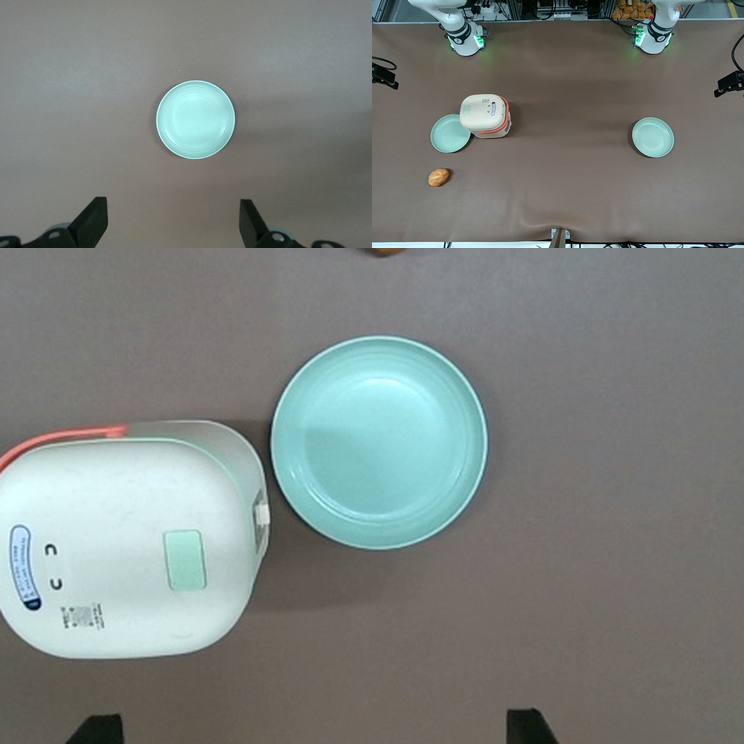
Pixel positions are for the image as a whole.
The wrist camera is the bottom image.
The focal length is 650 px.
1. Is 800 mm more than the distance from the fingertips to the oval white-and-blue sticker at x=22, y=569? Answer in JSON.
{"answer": true}
